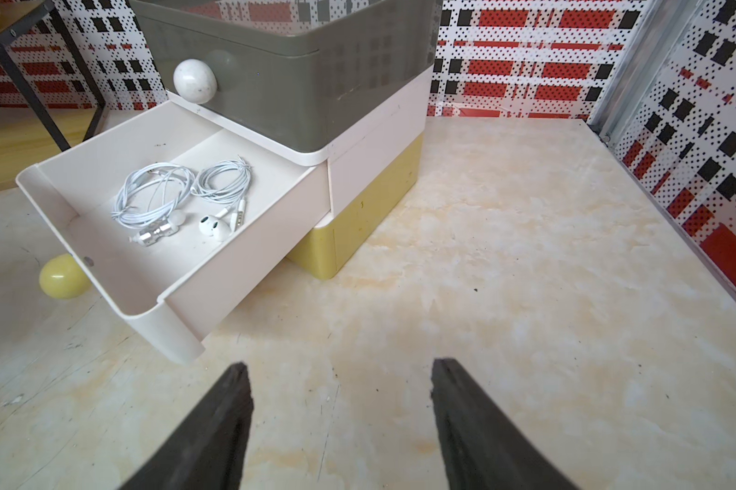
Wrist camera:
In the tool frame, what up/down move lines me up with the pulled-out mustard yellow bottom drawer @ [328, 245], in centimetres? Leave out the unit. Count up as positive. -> -6.5
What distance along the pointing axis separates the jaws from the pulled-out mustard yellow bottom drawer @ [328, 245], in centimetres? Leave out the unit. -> 17.5
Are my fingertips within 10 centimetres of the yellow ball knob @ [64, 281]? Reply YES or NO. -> NO
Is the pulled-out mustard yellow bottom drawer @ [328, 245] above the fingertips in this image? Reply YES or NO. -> YES
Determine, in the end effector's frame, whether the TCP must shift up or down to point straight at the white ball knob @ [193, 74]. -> up
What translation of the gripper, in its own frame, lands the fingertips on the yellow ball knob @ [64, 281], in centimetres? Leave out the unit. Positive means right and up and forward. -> [-18.2, -4.3, 9.8]
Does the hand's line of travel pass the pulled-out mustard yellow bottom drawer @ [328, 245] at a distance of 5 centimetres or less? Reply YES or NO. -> NO
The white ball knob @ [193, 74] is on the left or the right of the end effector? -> left
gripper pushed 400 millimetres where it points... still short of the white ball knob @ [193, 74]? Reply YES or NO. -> NO
